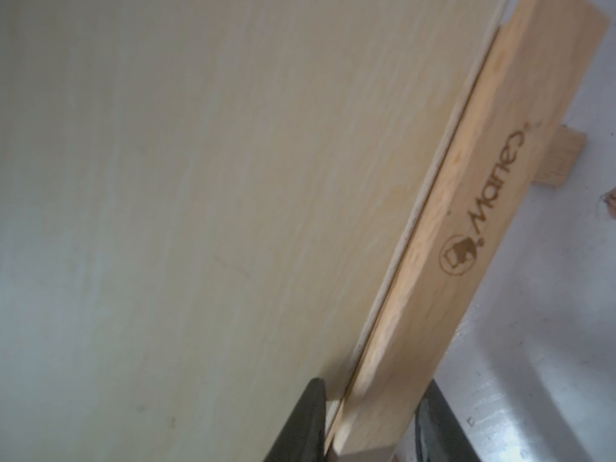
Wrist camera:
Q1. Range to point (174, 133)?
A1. 71 mm

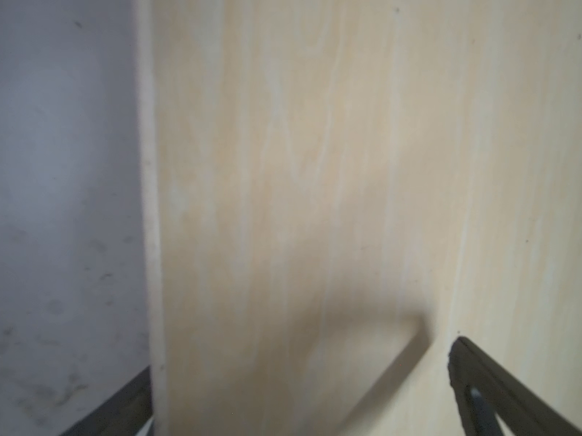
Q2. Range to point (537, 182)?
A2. 119 mm

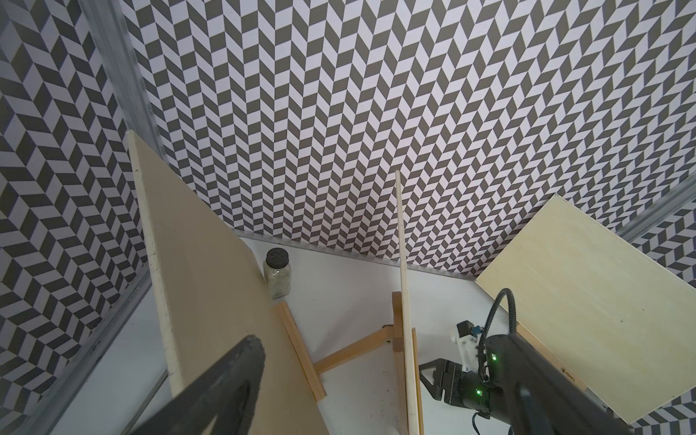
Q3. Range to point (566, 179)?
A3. 583 mm

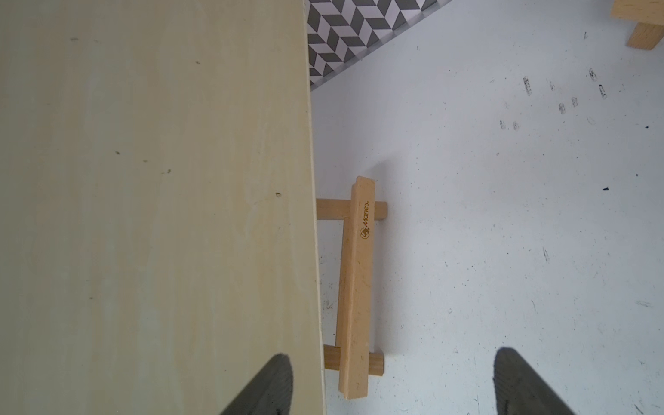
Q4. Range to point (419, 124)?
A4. 320 mm

